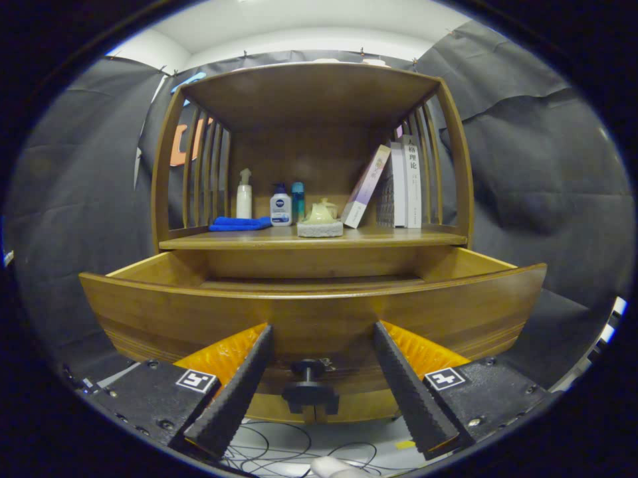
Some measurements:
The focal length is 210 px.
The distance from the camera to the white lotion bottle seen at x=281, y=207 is 60.4 cm.
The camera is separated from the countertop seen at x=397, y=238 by 32.7 cm.
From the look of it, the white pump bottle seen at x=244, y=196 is 59.0 cm from the camera.
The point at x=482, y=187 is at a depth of 69.3 cm.
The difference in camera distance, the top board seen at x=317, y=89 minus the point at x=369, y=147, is -24.4 cm.
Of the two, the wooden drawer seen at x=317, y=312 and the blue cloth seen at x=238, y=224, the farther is the blue cloth.
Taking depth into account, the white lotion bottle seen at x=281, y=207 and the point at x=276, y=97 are 35.6 cm apart.
